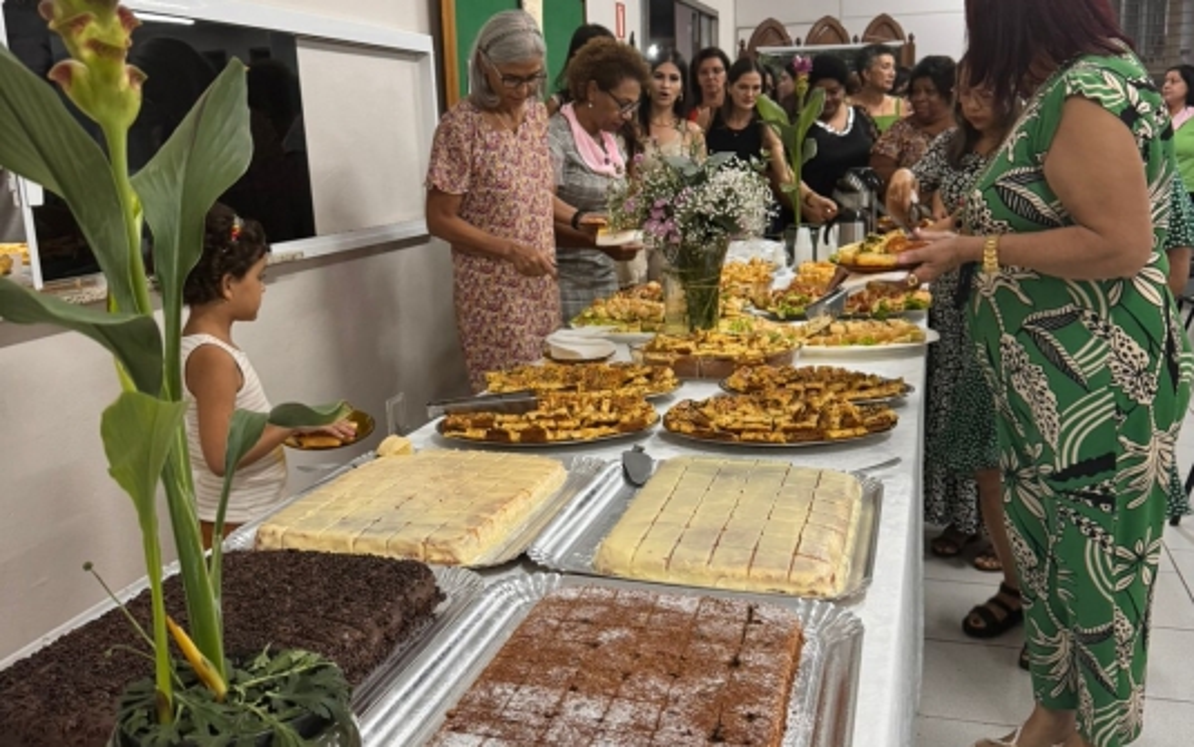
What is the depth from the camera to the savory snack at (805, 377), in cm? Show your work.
Opposite edges: (727, 377), (912, 388)
Actual size across the view ~ 35.8 cm
Size in pixels = sqrt((912 - 727)**2 + (388 - 377)**2) = 185 px
Focal length ~ 990 px
Depth = focal length * actual size / size in pixels = 990 * 35.8 / 185 = 191.6 cm
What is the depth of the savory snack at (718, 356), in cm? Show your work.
Opposite edges: (639, 351), (796, 351)
Actual size across the view ~ 34.3 cm
Size in pixels = 796 - 639 = 157 px
Depth = focal length * actual size / size in pixels = 990 * 34.3 / 157 = 216.3 cm
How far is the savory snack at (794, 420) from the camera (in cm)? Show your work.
Opposite edges: (662, 417), (897, 417)
Actual size across the view ~ 39.7 cm
Size in pixels = 897 - 662 = 235 px
Depth = focal length * actual size / size in pixels = 990 * 39.7 / 235 = 167.2 cm
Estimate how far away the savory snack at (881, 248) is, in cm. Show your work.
Opposite edges: (838, 264), (918, 241)
Actual size across the view ~ 23.9 cm
Size in pixels = sqrt((918 - 838)**2 + (264 - 241)**2) = 83 px
Depth = focal length * actual size / size in pixels = 990 * 23.9 / 83 = 285.1 cm
